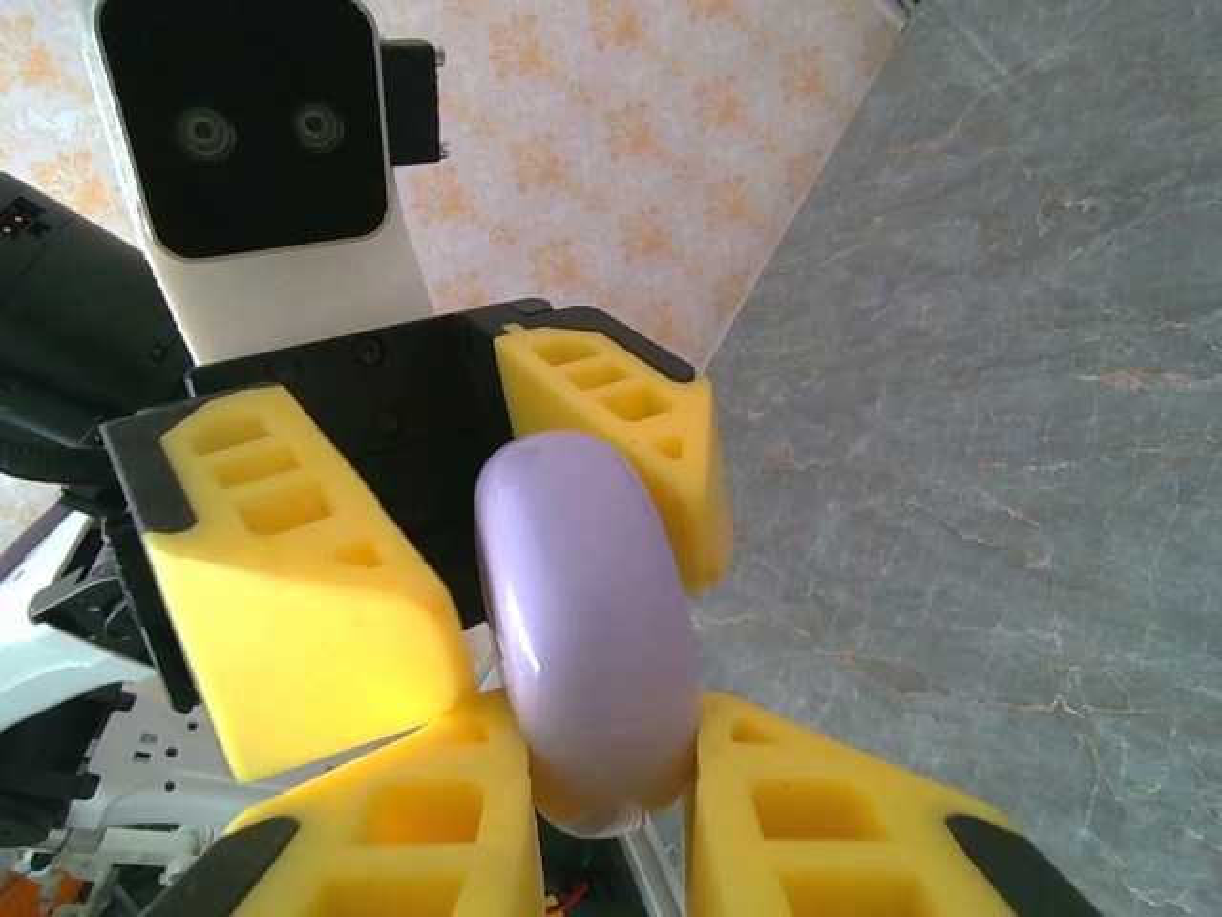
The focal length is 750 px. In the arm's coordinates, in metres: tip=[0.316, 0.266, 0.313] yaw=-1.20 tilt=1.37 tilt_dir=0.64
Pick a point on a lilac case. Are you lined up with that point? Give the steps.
Lilac case: pixel (583, 587)
Going straight down, the gripper lands at: (621, 733)
Error right in the image ≈ 0.021 m (as if seen from straight overhead; perspective puts the point's pixel left of the landing spot)
Error up in the image ≈ 0.002 m
Image right, in the arm's axes = (cos(yaw), sin(yaw)) = (cos(-1.20), sin(-1.20)) = (0.362, -0.932)
Image up, in the arm's axes = (-sin(yaw), cos(yaw)) = (0.932, 0.362)
Move = error right × image right + error up × image up = 0.021 × (0.362, -0.932) + 0.002 × (0.932, 0.362) = (0.009, -0.019) m
New position = tip + move = (0.316, 0.266) + (0.009, -0.019) = (0.325, 0.247) m
Length of the move = √(0.009² + (-0.019)²) = 0.021 m
Lined up (within 0.02 m)? 0.021 ≥ 0.02, so no
